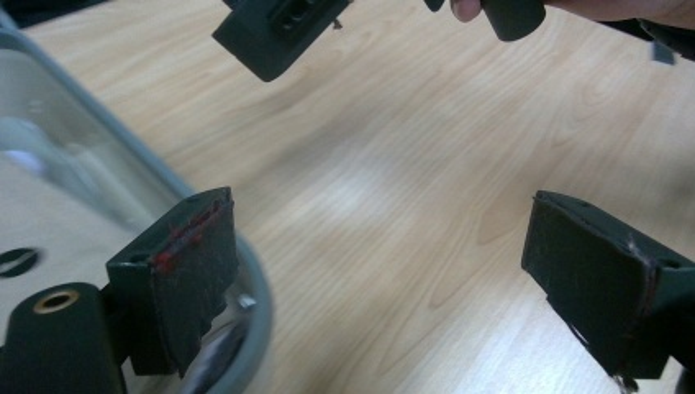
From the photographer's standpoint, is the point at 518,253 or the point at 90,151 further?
the point at 90,151

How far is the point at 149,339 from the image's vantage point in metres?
0.064

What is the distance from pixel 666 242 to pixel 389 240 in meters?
0.198

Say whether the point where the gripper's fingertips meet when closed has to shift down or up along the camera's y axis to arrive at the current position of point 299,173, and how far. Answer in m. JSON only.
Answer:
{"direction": "up", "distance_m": 0.026}

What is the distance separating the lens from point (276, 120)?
30.3 centimetres

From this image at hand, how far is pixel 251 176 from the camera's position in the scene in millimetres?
266

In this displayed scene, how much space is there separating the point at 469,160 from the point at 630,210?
0.404 feet

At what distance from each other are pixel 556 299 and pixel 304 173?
209 mm

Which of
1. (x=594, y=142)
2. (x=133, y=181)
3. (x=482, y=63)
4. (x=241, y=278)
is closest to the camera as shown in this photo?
(x=241, y=278)

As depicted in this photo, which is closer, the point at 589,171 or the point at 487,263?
the point at 487,263

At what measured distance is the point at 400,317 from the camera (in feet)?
0.689

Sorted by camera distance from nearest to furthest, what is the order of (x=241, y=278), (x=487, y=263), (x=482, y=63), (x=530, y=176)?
(x=241, y=278)
(x=487, y=263)
(x=530, y=176)
(x=482, y=63)

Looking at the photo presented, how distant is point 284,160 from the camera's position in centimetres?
27.7

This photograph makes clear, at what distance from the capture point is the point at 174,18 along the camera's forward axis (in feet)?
1.288

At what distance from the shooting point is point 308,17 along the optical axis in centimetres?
11.2

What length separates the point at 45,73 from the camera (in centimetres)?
20.5

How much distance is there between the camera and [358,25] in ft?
1.311

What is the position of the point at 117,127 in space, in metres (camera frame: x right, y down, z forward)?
(-0.112, -0.034, 0.171)

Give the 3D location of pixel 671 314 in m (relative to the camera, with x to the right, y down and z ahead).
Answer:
(0.056, 0.020, 0.062)

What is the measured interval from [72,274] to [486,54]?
394mm

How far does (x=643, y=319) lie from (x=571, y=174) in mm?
258

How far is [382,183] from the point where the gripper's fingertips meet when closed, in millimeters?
158

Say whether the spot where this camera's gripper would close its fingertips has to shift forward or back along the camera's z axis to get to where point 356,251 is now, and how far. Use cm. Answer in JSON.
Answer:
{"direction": "forward", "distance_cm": 12.1}

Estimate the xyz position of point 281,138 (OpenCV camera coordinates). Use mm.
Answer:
(-54, -48, 291)

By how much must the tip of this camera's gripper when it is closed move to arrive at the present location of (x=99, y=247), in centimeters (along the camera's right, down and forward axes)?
(-10.0, 1.1, 1.5)

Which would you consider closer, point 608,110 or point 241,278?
point 241,278

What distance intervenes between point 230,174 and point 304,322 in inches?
4.93
